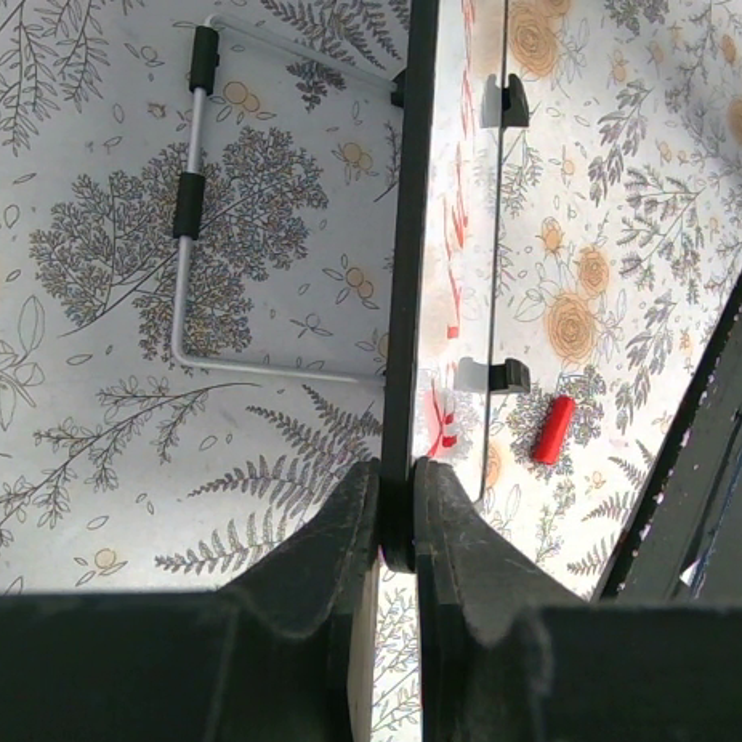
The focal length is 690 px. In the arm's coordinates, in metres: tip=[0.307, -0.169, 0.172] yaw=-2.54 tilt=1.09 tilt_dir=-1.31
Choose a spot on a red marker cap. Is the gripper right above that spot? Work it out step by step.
Red marker cap: at (560, 409)
Spot straight below the gripper: (199, 475)
Offset right in the image ≈ 0.201 m
Offset up in the image ≈ 0.039 m
Image right, in the arm's axes = (cos(yaw), sin(yaw)) = (cos(-2.54), sin(-2.54)) = (-0.824, -0.566)
Image up, in the arm's axes = (-sin(yaw), cos(yaw)) = (0.566, -0.824)
Move = offset right · image right + offset up · image up = 0.201 · (-0.824, -0.566) + 0.039 · (0.566, -0.824) = (-0.144, -0.146) m
Goal = tip + move = (0.307, -0.169) + (-0.144, -0.146) = (0.163, -0.315) m
Distance to move = √((-0.144)² + (-0.146)²) = 0.205 m
Lined up (within 0.02 m)? 0.205 ≥ 0.02, so no
